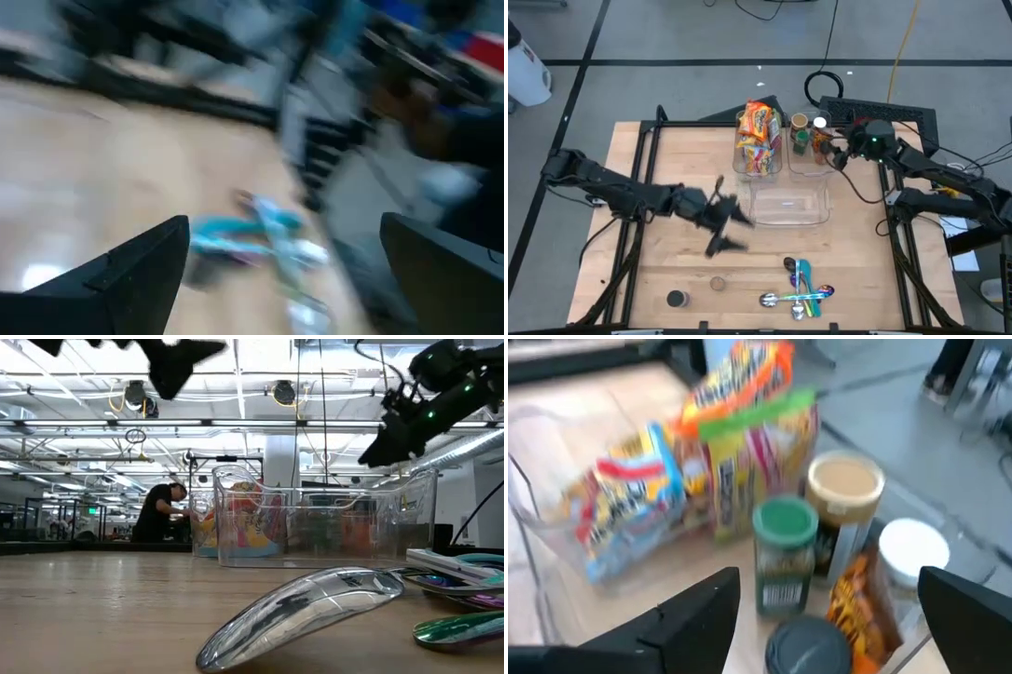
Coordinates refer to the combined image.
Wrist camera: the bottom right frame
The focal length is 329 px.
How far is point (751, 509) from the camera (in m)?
0.322
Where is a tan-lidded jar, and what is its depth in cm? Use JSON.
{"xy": [844, 492], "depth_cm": 24.2}
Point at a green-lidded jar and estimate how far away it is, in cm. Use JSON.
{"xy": [786, 552], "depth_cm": 21.9}
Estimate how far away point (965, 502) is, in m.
1.715
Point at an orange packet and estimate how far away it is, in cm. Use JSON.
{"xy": [860, 605], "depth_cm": 19.3}
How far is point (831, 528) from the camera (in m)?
0.256
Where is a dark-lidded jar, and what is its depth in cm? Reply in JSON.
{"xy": [805, 658], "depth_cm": 16.4}
